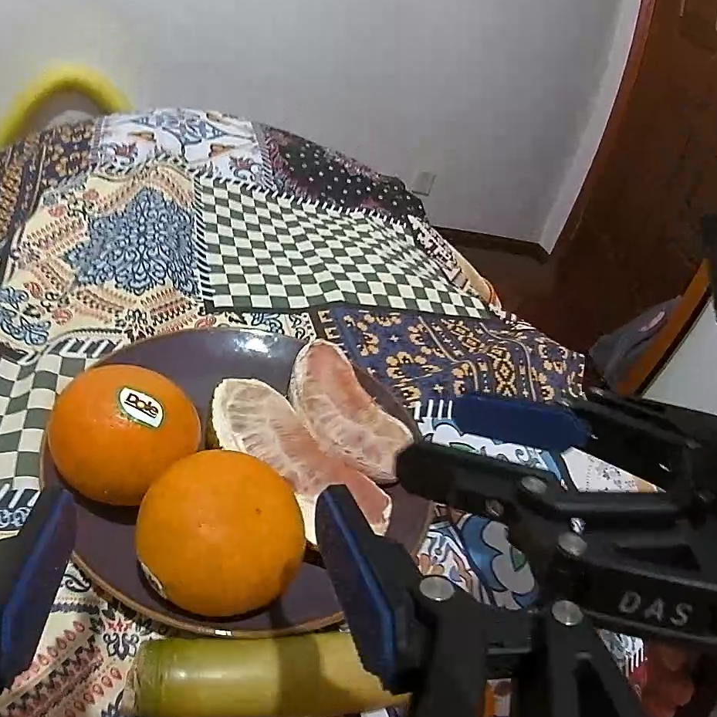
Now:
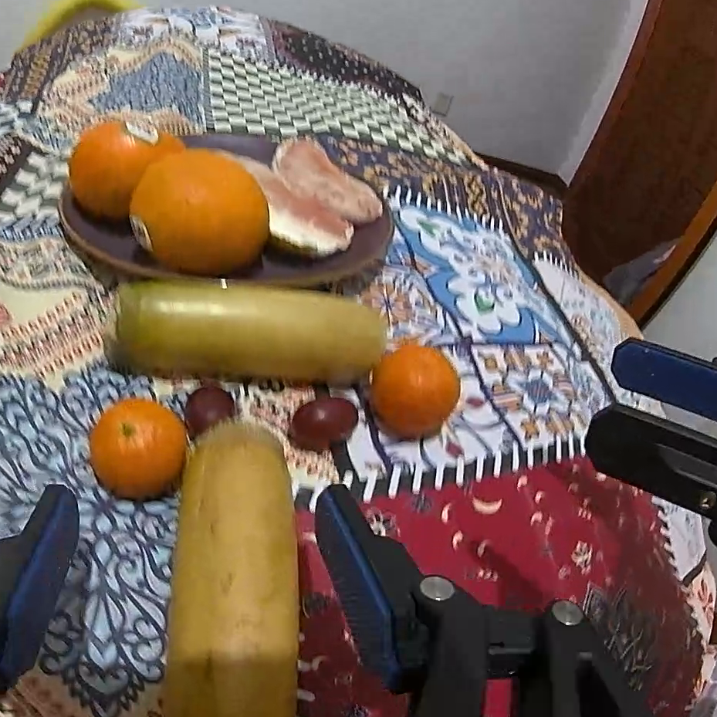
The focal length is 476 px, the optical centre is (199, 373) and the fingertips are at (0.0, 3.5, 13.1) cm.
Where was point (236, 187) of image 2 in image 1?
[269, 523]
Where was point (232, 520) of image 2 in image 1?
out of view
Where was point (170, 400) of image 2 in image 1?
out of view
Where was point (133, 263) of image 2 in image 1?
[144, 603]
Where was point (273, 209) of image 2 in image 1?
[303, 498]
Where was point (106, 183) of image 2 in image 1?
[100, 475]
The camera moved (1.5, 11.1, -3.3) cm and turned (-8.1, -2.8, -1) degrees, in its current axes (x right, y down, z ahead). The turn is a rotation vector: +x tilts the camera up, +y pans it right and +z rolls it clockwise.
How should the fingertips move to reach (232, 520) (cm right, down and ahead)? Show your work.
In image 1: out of view, so can't triangulate
Depth ≈ 11.8 cm
Right of the camera ≈ 0.9 cm
Down from the camera ≈ 3.8 cm
Offset = (right, down, depth) − fingertips = (0.9, 3.8, 11.8) − (0.0, 3.5, 13.1) = (0.9, 0.3, -1.3) cm
Between the fingers? yes
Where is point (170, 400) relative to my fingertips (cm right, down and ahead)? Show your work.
In image 1: out of view, so can't triangulate
Depth ≈ 18.8 cm
Right of the camera = (x − centre x) × depth ÷ focal length = (170 − 199) × 18.8 ÷ 476 = -1.1 cm
Down from the camera = (y − centre y) × depth ÷ focal length = (400 − 373) × 18.8 ÷ 476 = 1.1 cm
Offset = (right, down, depth) − fingertips = (-1.1, 1.1, 18.8) − (0.0, 3.5, 13.1) = (-1.1, -2.4, 5.7) cm
Between the fingers? no
